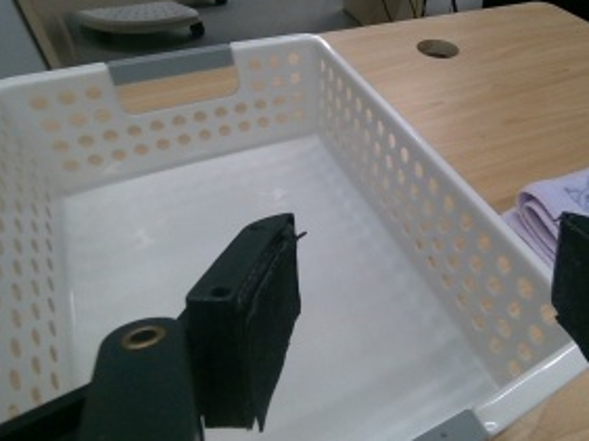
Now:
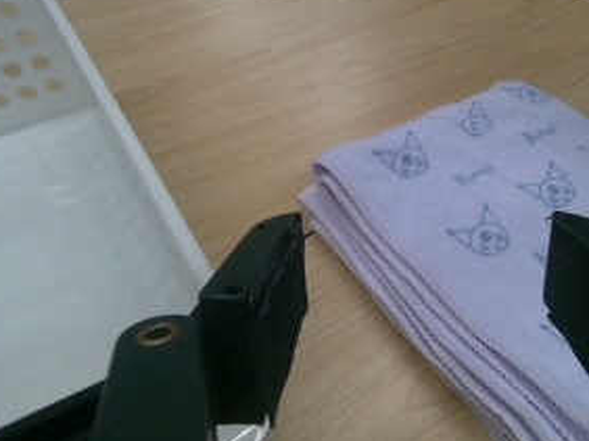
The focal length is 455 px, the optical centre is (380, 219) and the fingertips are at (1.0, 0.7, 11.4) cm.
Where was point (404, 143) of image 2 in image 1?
[586, 185]
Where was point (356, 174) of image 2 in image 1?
[556, 204]
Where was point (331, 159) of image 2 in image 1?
[536, 190]
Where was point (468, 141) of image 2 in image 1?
out of view
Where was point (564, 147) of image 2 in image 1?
out of view
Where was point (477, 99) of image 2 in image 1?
out of view
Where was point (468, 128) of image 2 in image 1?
out of view
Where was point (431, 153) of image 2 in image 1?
out of view
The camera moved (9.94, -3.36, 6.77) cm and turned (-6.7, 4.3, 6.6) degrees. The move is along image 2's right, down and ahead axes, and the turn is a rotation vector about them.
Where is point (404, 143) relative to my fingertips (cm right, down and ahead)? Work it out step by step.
Match in image 1: (586, 185)
Lens distortion: small
Corrected for the turn = (586, 185) rotated by (6.7, -4.3, -6.6) degrees = (541, 111)
Parallax in x = 541 - 404 = 137 px
Pixels from centre = 541 - 380 = 161 px
Depth = (focal length * move right - pixels from centre * move ahead) / parallax = (455 * 9.94 - 161 * 6.77) / 137 = (4522.7 - 1089.97) / 137 = 3432.73 / 137 = 25.1 cm
Right of the camera = (x - centre x) * depth / focal length = (404 - 380) * 25.1 / 455 = 1.3 cm
Down from the camera = (y - centre y) * depth / focal length = (143 - 219) * 25.1 / 455 = -4.2 cm
Offset = (right, down, depth) - fingertips = (1.3, -4.2, 25.1) - (1.0, 0.7, 11.4) = (0.3, -4.9, 13.7) cm
Between the fingers? no
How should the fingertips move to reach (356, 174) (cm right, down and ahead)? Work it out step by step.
Match in image 1: (556, 204)
Lens distortion: small
Corrected for the turn = (556, 204) rotated by (6.7, -4.3, -6.6) degrees = (514, 133)
Parallax in x = 514 - 356 = 158 px
Pixels from centre = 514 - 380 = 134 px
Depth = (focal length * move right - pixels from centre * move ahead) / parallax = (455 * 9.94 - 134 * 6.77) / 158 = (4522.7 - 907.18) / 158 = 3615.52 / 158 = 22.9 cm
Right of the camera = (x - centre x) * depth / focal length = (356 - 380) * 22.9 / 455 = -1.2 cm
Down from the camera = (y - centre y) * depth / focal length = (174 - 219) * 22.9 / 455 = -2.3 cm
Offset = (right, down, depth) - fingertips = (-1.2, -2.3, 22.9) - (1.0, 0.7, 11.4) = (-2.2, -3.0, 11.5) cm
Between the fingers? no
